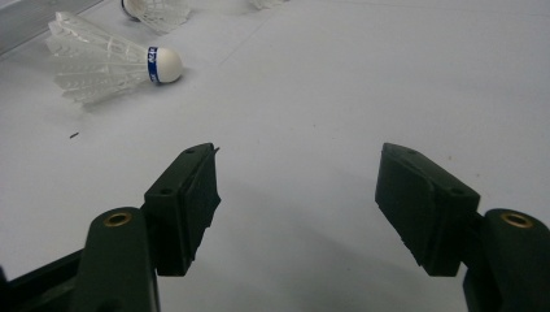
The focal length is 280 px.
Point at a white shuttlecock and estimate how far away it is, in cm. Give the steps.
Position in the image: (105, 64)
Edges: (97, 100), (120, 36)
Size in pixels = √((120 − 97)² + (100 − 36)²) = 68 px
Real size ≈ 4.9 cm
Distance from the camera = focal length × real size ÷ size in pixels = 280 × 4.9 ÷ 68 = 20.2 cm
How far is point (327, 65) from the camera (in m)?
0.211
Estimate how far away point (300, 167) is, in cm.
15.2
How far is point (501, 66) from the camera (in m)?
0.188
